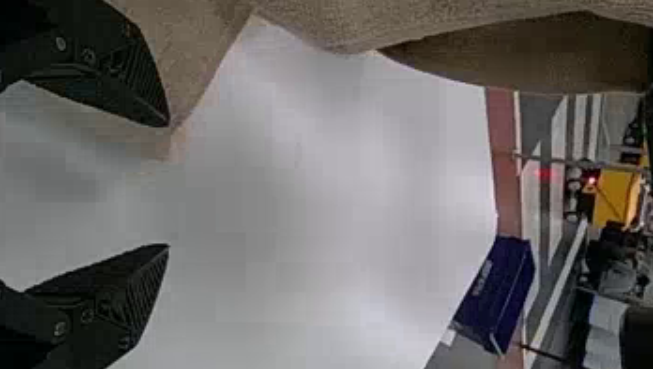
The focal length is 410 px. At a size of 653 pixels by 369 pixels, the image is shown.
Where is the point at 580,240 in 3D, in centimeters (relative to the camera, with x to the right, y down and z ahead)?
(428.9, 95.2, 694.9)

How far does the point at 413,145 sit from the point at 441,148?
7.3cm

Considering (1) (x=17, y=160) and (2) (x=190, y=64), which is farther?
(2) (x=190, y=64)

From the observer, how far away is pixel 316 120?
0.33m

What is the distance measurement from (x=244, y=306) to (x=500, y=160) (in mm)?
3230

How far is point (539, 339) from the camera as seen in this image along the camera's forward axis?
230.86 inches

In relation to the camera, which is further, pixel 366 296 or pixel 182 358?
pixel 366 296

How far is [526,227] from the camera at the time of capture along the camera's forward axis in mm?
4194

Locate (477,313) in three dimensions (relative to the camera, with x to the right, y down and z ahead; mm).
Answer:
(734, 632, 1996)

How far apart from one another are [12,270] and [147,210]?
69 millimetres

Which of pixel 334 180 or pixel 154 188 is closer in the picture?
pixel 154 188

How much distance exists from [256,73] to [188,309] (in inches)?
6.49

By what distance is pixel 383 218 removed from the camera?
43.3 centimetres

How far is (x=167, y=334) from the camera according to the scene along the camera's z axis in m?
0.26

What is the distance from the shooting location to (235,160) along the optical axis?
0.898ft

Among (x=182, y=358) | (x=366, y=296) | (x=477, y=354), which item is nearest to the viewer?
(x=182, y=358)

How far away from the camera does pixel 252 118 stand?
278mm

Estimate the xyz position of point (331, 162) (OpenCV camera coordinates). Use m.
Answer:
(0.004, -0.019, 0.351)

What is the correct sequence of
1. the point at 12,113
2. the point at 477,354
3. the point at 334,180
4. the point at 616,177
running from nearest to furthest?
the point at 12,113
the point at 334,180
the point at 477,354
the point at 616,177

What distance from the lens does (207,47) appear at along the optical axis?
0.23 meters

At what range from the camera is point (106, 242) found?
218mm

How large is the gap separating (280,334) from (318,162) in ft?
0.49

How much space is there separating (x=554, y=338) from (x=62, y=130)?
7.90 m
